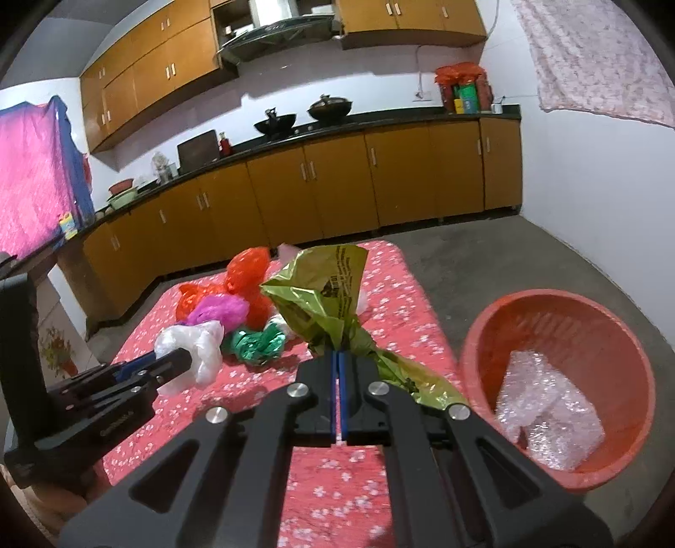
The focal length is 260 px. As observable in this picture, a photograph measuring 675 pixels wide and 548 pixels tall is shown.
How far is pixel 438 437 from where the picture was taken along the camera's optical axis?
0.204ft

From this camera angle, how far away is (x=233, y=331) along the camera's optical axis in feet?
0.945

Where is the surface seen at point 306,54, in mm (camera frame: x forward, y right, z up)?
(1495, -230, 1762)

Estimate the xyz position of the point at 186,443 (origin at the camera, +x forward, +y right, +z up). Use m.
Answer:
(0.051, -0.041, -0.046)

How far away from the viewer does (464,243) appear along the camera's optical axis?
4.661ft

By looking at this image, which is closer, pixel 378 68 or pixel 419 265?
pixel 419 265

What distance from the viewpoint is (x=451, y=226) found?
5.329ft

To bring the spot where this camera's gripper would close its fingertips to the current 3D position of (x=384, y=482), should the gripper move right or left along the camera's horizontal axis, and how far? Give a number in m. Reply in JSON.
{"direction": "right", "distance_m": 0.036}

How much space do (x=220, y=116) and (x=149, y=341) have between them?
2.102 meters

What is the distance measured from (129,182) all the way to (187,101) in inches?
37.12

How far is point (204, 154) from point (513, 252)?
2.397 metres

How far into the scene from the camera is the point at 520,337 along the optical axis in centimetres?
29.2

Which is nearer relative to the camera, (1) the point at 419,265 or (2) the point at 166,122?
(1) the point at 419,265

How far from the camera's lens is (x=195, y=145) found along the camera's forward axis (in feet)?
5.906

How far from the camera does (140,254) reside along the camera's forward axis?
1.691 m

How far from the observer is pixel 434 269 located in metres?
1.261

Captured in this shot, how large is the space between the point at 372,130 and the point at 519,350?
56.92 inches

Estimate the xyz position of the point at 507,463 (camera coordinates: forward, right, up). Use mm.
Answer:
(43, 45, -49)

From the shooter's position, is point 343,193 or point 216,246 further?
point 216,246

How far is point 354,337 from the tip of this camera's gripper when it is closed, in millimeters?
12

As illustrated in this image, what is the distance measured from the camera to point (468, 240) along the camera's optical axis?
1.435 metres

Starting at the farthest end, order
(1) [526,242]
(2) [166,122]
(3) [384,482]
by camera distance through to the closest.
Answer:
(2) [166,122] → (1) [526,242] → (3) [384,482]

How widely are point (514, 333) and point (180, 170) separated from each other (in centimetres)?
249.8

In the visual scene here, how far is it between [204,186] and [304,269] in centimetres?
175.9

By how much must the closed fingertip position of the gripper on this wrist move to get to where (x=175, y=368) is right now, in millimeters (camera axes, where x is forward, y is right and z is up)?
(26, -119, -32)

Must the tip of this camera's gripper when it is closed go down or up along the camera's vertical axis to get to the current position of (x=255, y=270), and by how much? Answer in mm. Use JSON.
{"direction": "up", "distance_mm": 42}

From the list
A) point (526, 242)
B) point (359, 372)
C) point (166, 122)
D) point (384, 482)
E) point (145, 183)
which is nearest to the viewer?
point (359, 372)
